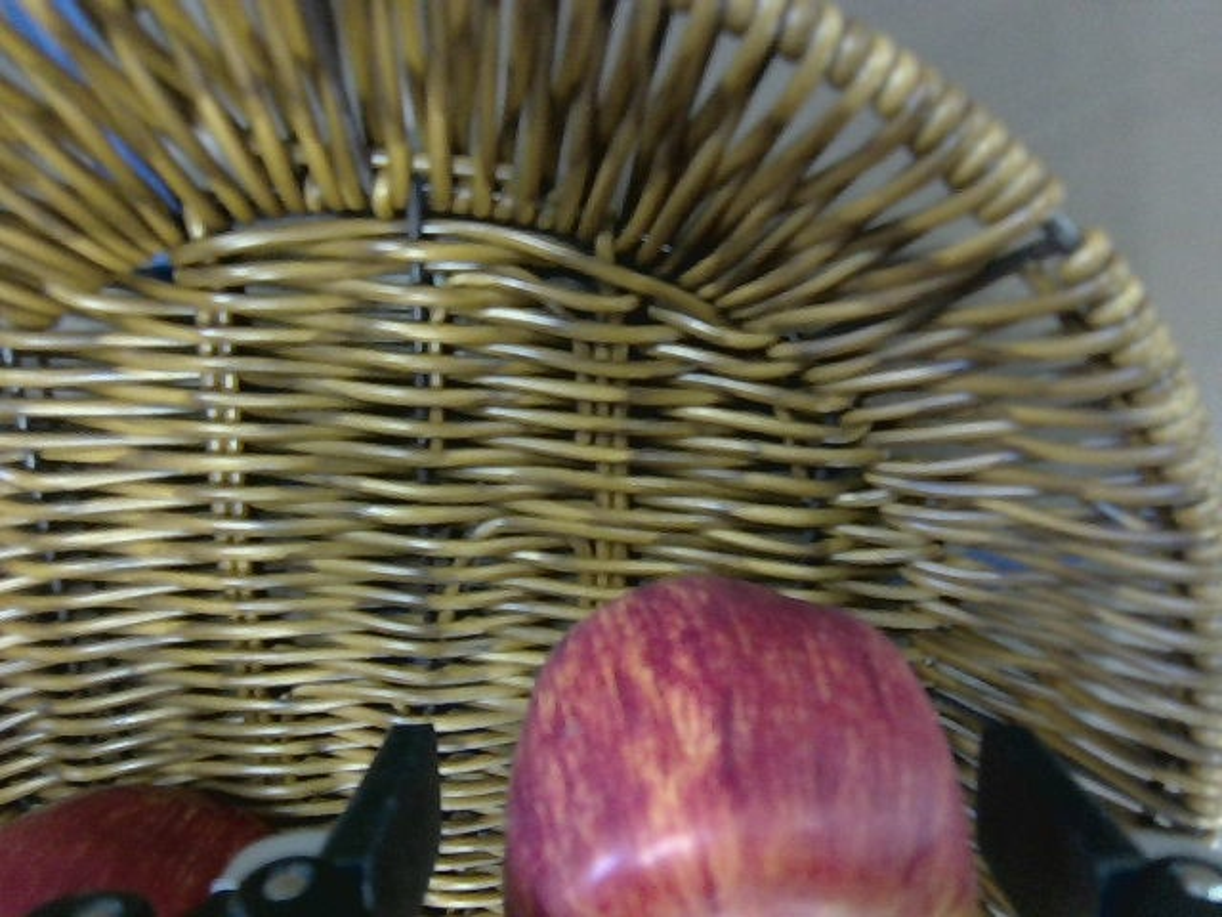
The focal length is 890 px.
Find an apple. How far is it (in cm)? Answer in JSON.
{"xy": [736, 763], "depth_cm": 10.1}
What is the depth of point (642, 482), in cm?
18.0
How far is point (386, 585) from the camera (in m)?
0.185
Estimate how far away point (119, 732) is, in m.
0.190
